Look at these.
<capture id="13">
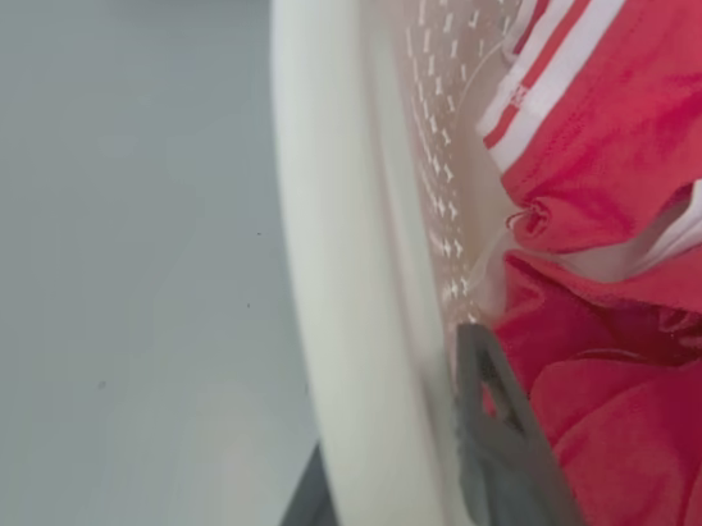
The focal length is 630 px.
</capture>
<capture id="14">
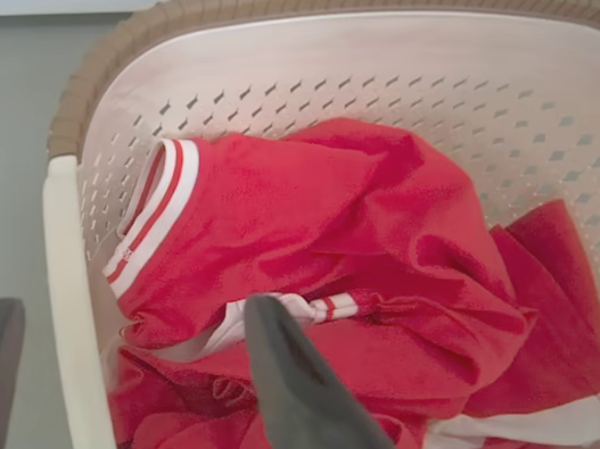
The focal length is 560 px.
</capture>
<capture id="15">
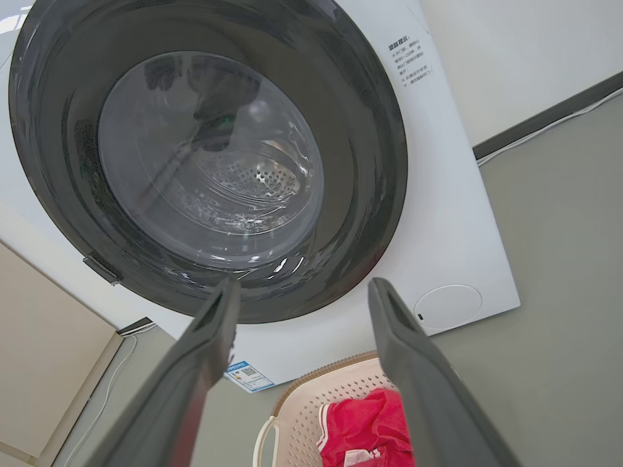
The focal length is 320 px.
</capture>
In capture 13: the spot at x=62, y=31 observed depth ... 9.6in.
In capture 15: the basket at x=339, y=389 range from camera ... 21.5in.
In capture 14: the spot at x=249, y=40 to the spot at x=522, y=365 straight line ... 8.3in.
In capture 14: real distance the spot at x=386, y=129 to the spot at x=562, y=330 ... 5.4in.
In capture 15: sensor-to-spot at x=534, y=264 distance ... 26.6in.
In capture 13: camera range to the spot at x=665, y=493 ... 5.6in.
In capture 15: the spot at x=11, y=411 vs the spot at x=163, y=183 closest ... The spot at x=163, y=183.
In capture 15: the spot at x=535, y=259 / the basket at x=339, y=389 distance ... 19.6in.
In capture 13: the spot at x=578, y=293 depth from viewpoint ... 6.4in.
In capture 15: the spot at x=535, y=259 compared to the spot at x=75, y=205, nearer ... The spot at x=75, y=205.
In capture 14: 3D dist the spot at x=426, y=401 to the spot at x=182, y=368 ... 4.2in.
